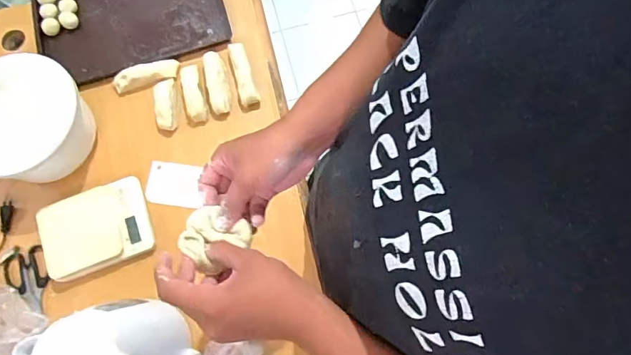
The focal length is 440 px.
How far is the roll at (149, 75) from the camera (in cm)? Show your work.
Edge pixels: (112, 84), (179, 64)
Real size ≈ 13.0 cm
Apparent size = √((179 − 112)² + (84 − 64)²) = 70 px
Depth = focal length × real size ÷ apparent size = 440 × 13.0 ÷ 70 = 81.7 cm
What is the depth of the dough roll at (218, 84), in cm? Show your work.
Edge pixels: (210, 51), (223, 117)
Real size ≈ 12.5 cm
Apparent size = √((223 − 210)² + (117 − 51)²) = 67 px
Depth = focal length × real size ÷ apparent size = 440 × 12.5 ÷ 67 = 82.1 cm
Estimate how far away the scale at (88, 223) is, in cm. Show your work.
Edge pixels: (41, 247), (148, 212)
Real size ≈ 19.1 cm
Apparent size = √((148 − 41)² + (247 − 212)²) = 113 px
Depth = focal length × real size ÷ apparent size = 440 × 19.1 ÷ 113 = 74.4 cm
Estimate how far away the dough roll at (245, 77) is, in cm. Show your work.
Edge pixels: (233, 42), (252, 109)
Real size ≈ 12.8 cm
Apparent size = √((252 − 233)² + (109 − 42)²) = 70 px
Depth = focal length × real size ÷ apparent size = 440 × 12.8 ÷ 70 = 80.5 cm
